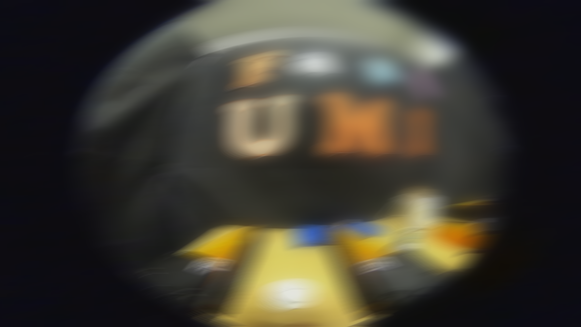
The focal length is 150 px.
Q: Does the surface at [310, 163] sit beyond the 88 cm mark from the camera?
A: no
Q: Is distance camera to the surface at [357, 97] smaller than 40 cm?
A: no
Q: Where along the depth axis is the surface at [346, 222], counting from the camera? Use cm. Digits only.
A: 62.3
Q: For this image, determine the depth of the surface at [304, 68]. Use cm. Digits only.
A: 59.6
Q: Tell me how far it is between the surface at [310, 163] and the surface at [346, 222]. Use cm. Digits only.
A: 37.2
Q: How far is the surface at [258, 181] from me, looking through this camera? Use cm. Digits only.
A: 62.6
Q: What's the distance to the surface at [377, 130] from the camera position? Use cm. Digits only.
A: 58.0
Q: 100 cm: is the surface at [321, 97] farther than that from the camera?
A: no
